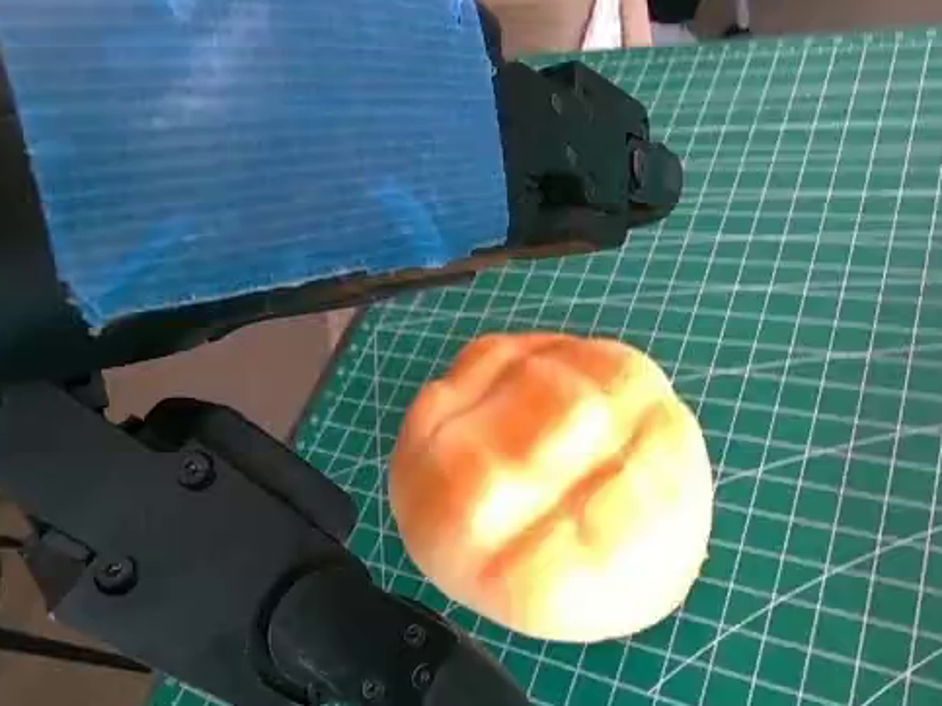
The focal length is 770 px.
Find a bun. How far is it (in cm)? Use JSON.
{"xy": [556, 488], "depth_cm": 15.9}
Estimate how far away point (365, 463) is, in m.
0.234
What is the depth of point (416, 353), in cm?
25.2
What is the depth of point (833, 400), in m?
0.193
